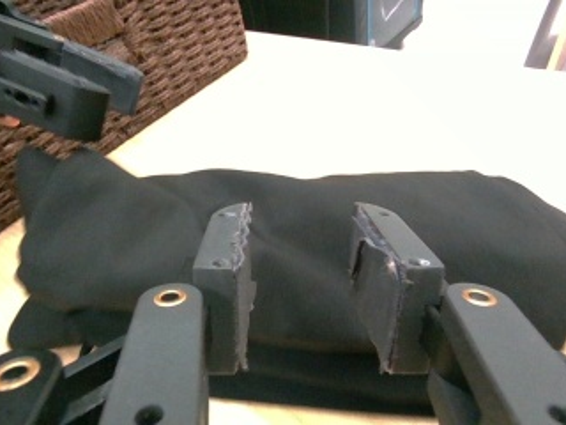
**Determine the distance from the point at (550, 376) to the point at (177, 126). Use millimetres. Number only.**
378

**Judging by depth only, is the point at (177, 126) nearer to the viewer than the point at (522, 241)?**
No

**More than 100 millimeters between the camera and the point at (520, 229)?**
Yes

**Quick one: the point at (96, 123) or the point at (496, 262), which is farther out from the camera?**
point at (496, 262)

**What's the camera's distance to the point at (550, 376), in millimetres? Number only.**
52

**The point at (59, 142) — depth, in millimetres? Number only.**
320

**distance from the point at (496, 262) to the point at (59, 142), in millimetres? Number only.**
333

